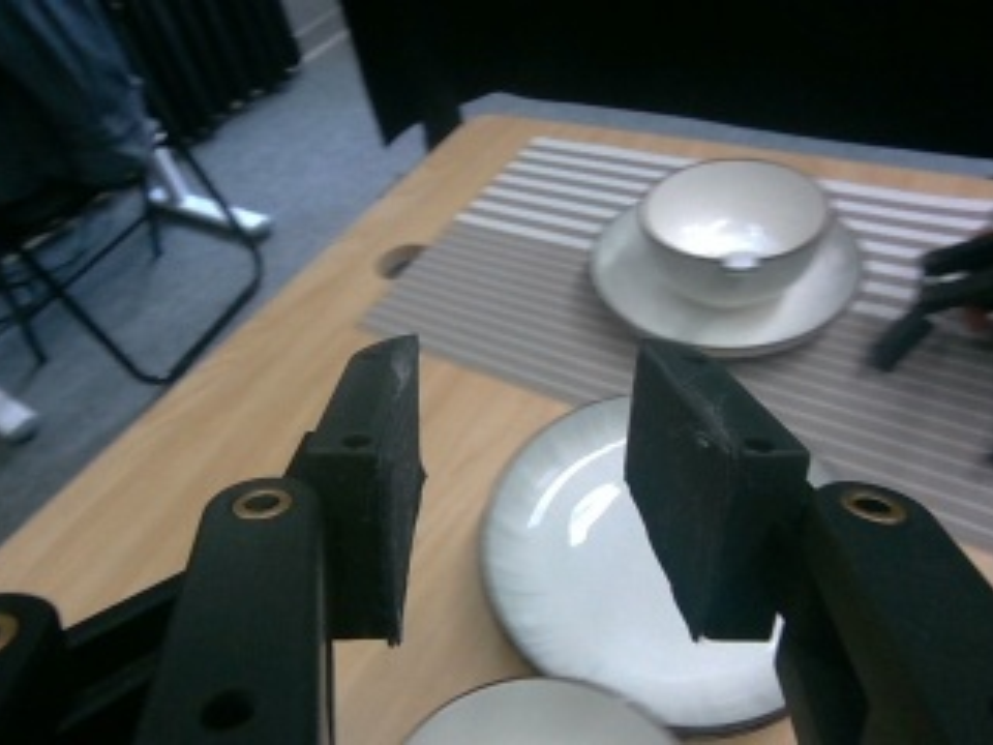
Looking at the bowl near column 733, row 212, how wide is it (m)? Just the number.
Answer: 0.117
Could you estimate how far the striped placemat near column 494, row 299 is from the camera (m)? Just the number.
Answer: 0.528
